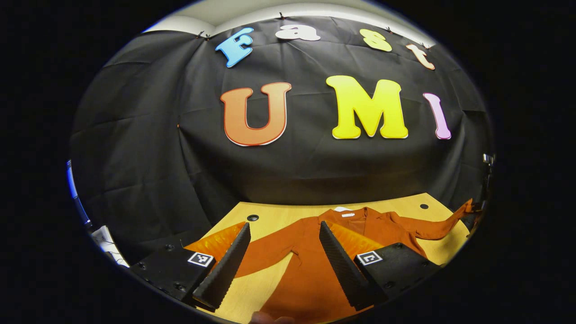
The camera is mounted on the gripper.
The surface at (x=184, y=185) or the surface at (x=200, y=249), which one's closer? The surface at (x=200, y=249)
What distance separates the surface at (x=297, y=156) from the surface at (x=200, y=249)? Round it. 48 cm
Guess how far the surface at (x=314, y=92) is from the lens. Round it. 46 cm
